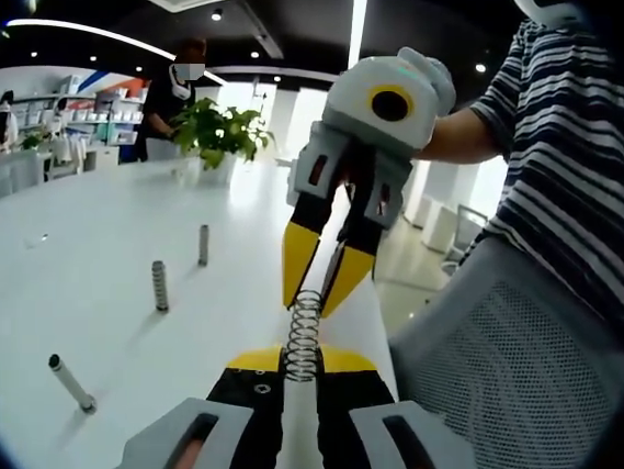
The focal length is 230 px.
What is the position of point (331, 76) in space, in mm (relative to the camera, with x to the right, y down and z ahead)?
(450, -3425, 4199)

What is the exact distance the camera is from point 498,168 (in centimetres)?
306.8

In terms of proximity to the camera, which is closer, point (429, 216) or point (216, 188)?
point (216, 188)

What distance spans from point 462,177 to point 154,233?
5.184 m

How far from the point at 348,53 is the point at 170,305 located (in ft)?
15.699

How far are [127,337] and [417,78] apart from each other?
1.006ft

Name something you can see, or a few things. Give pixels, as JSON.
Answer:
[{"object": "spring", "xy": [304, 335]}]

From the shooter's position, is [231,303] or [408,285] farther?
[408,285]

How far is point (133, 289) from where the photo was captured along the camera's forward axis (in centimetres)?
21.2

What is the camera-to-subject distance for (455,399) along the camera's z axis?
0.461 ft

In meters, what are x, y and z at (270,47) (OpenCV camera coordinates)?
(-0.770, -3.609, 3.377)

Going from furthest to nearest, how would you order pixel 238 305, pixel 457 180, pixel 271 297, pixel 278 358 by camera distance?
1. pixel 457 180
2. pixel 271 297
3. pixel 238 305
4. pixel 278 358

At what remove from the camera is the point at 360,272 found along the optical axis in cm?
13.9

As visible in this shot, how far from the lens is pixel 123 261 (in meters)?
0.250

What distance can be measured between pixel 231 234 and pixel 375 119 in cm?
35.7

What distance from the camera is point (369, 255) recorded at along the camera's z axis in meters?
0.141

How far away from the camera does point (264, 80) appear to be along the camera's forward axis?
456.4cm

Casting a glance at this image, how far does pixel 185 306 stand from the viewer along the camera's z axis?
0.723 ft
